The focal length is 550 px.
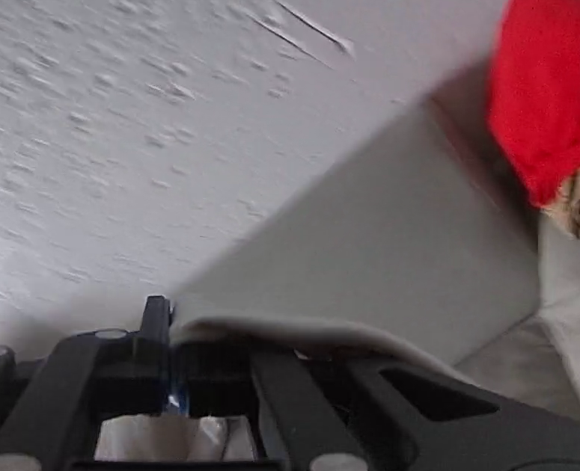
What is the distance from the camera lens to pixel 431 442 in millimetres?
66

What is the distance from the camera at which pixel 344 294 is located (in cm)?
67.1

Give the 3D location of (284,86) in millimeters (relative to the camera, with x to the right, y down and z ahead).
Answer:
(-4, -184, 676)

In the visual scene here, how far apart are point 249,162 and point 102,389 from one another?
0.660 meters

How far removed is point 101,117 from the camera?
69.8 cm

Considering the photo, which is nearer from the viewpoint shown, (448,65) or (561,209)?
(561,209)

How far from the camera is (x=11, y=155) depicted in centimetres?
73.3

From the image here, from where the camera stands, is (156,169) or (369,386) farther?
(156,169)

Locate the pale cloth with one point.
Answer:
(317, 328)

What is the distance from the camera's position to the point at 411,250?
637 mm

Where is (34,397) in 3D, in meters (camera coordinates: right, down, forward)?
(-0.034, 0.024, 0.070)

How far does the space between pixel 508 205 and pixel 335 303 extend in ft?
0.776

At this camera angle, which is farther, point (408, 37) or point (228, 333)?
point (408, 37)

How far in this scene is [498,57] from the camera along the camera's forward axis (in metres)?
0.570

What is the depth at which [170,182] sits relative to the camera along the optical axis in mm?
753

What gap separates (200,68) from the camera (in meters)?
0.664

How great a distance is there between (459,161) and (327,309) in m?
0.236

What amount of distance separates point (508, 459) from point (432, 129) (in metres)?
0.585
